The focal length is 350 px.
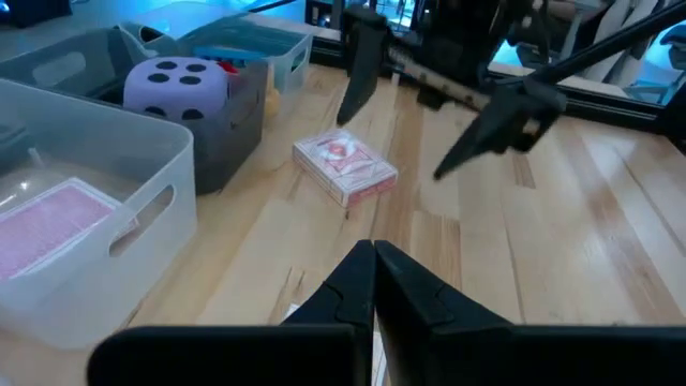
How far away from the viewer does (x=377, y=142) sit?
410 millimetres

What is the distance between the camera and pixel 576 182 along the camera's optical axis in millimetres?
394

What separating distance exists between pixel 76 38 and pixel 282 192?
256 millimetres

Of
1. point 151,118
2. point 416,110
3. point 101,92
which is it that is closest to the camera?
point 151,118

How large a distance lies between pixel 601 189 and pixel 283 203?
35.6 centimetres

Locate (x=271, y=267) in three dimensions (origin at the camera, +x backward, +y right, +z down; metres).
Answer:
(-0.262, -0.055, 0.054)

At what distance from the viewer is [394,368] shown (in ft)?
0.26

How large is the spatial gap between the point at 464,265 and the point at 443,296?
0.767ft

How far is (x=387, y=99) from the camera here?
495mm

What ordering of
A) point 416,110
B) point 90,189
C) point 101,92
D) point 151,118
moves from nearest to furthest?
1. point 151,118
2. point 90,189
3. point 101,92
4. point 416,110

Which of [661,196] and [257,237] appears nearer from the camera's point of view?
[257,237]

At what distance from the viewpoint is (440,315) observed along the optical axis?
6.1 centimetres

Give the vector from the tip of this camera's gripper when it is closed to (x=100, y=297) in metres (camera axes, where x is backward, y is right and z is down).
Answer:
(-0.082, -0.147, 0.038)

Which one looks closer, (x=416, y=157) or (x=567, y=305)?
(x=567, y=305)

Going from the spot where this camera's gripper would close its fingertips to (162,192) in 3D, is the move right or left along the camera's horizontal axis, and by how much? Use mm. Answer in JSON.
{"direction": "left", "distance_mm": 132}

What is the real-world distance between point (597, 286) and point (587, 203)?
119 mm

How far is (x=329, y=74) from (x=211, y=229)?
34.4 centimetres

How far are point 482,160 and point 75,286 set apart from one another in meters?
0.39

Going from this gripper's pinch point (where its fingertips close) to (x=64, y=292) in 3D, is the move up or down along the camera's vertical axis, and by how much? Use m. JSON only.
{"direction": "down", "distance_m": 0.028}

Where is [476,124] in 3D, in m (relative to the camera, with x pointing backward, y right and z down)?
(-0.241, 0.091, -0.050)

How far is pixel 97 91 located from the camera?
36.9 cm

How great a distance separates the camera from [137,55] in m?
0.38

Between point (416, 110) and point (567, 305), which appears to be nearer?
point (567, 305)

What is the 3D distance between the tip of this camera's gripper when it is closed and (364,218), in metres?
0.20

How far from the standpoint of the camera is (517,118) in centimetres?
23.7

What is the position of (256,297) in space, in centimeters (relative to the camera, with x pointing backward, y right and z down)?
(-24.2, -6.2, 7.1)

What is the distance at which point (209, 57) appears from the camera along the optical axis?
448mm
